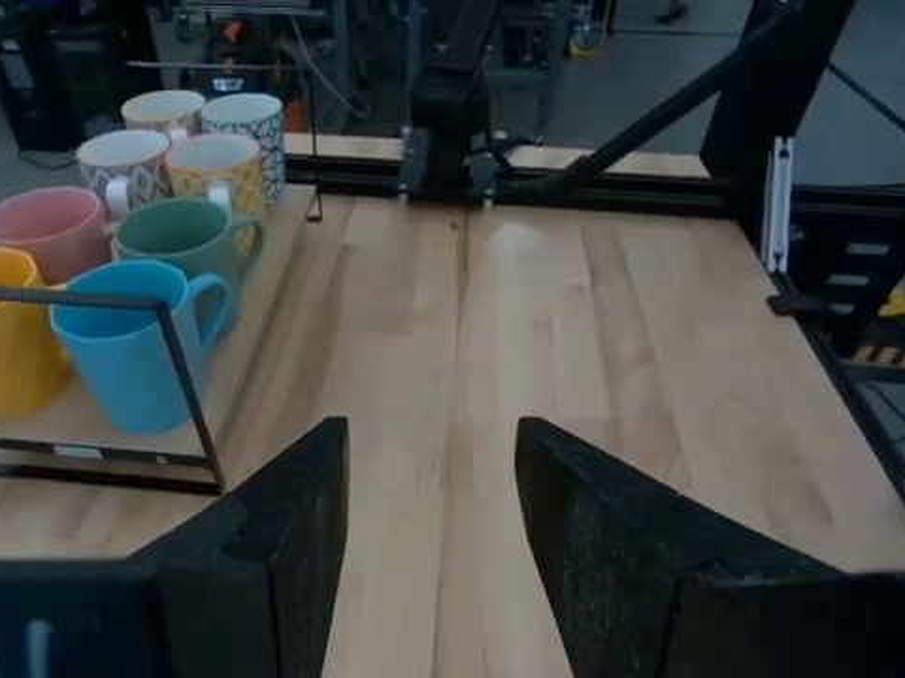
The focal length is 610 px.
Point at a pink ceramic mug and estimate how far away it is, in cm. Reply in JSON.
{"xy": [46, 223], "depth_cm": 49.8}
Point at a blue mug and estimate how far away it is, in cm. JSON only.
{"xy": [132, 373], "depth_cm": 38.9}
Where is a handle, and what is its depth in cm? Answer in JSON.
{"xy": [204, 283], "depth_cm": 43.3}
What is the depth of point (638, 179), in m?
0.799
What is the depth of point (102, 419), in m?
0.449
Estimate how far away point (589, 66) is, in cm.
378.4
